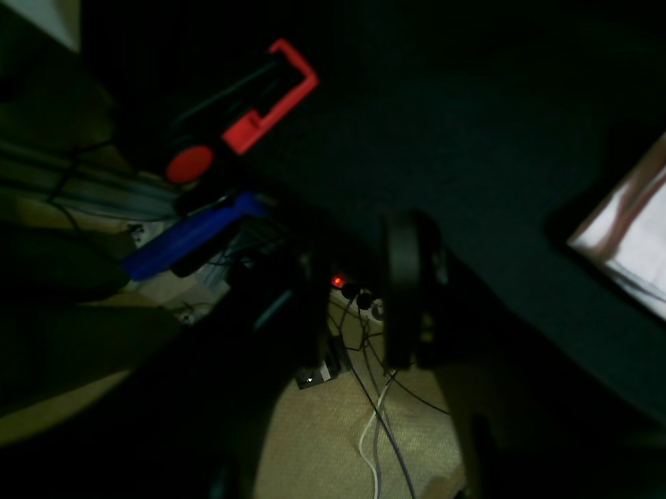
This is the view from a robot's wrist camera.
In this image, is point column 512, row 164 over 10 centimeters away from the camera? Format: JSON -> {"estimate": true}
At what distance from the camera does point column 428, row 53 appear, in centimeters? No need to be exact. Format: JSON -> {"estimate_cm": 18}
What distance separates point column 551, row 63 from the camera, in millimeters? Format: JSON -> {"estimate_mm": 172}
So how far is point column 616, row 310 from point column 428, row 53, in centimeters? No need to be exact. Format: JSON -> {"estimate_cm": 15}
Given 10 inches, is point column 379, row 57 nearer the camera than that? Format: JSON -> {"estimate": true}
